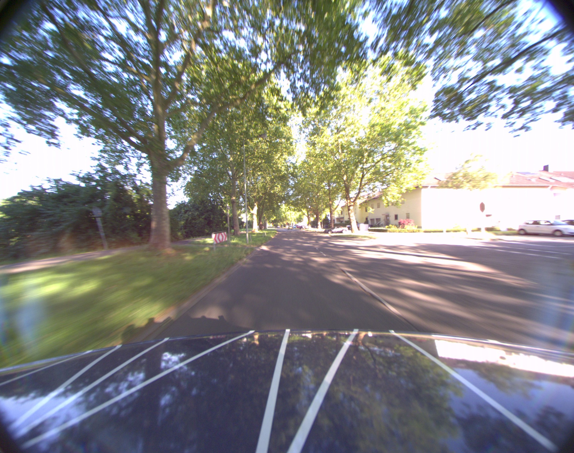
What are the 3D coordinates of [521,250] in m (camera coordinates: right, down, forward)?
(13.50, 1.23, 11.67)

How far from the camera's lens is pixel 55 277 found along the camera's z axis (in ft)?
19.1

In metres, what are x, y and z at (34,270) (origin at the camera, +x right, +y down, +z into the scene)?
(-8.99, 1.49, 7.15)

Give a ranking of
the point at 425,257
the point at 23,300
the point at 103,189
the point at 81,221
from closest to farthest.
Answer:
the point at 23,300
the point at 425,257
the point at 81,221
the point at 103,189

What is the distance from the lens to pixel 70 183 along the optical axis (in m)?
16.9

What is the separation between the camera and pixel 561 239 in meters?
16.4

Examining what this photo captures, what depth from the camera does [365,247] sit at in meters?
13.7

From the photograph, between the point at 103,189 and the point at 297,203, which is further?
the point at 297,203

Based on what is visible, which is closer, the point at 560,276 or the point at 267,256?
the point at 560,276

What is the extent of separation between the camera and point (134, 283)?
5.41m

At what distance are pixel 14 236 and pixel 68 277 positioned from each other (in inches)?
514

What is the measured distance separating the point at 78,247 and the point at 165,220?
7910 mm

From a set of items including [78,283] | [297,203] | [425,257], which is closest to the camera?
[78,283]

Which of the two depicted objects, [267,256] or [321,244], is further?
[321,244]

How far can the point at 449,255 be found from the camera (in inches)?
393

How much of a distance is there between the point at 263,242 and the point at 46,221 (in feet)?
48.4

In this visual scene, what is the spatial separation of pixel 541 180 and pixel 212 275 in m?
50.5

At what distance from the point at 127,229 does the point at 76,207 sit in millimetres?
3184

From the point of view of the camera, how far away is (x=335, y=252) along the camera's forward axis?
12104 millimetres

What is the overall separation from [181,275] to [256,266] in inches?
117

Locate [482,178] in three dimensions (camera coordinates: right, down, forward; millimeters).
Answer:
(15464, -4016, 16063)

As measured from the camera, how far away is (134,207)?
17.7m

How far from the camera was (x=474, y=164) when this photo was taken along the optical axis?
16.2 meters
